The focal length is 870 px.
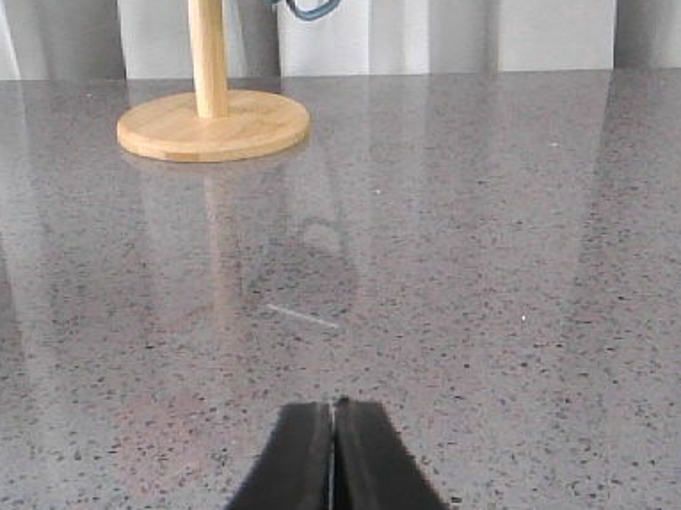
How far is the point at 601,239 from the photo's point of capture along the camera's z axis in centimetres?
44.0

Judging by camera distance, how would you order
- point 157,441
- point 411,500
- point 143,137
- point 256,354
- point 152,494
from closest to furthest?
point 411,500 < point 152,494 < point 157,441 < point 256,354 < point 143,137

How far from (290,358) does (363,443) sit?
243 mm

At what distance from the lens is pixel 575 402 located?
0.31 metres

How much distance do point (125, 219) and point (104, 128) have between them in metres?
0.16

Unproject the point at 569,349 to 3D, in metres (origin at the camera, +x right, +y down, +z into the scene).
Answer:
(0.090, 0.037, 0.345)

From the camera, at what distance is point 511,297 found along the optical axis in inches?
15.13

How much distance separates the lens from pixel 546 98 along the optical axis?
0.66 metres

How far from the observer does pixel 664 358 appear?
0.34 m

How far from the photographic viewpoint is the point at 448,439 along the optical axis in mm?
292

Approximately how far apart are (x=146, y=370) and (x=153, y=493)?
7.2cm

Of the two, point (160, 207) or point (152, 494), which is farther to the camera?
point (160, 207)

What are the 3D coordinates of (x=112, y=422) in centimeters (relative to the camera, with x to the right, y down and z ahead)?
(-7.9, 5.8, 30.4)

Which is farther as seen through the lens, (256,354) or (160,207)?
(160,207)

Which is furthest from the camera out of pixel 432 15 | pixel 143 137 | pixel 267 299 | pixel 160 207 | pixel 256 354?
pixel 432 15

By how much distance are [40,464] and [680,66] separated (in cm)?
63.3

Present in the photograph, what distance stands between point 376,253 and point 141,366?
0.14 m

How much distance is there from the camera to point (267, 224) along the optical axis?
1.505ft

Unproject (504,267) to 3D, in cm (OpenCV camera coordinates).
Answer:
(7.7, 0.6, 41.2)

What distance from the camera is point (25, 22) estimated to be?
0.73 metres

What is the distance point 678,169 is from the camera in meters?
0.53

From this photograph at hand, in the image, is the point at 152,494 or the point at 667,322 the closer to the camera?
the point at 152,494

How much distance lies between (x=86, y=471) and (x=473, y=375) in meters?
0.14
